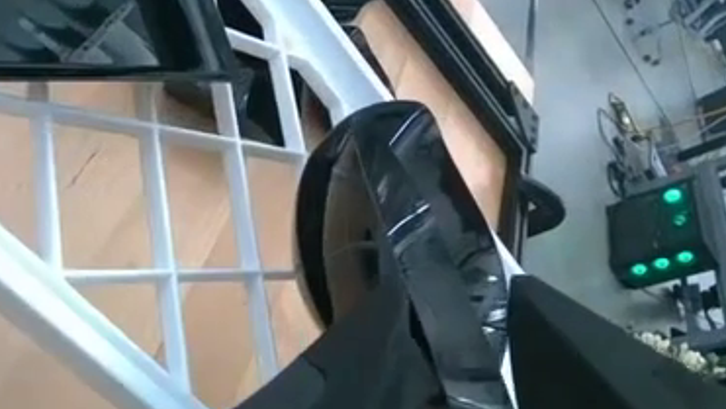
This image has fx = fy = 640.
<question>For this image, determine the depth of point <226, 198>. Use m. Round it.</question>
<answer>about 0.4m</answer>
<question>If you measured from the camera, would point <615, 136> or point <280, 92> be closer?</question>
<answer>point <280, 92></answer>
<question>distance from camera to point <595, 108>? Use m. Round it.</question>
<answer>about 4.1m</answer>
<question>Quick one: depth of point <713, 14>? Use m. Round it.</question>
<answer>about 4.2m</answer>
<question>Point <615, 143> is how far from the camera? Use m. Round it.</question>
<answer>about 4.1m</answer>
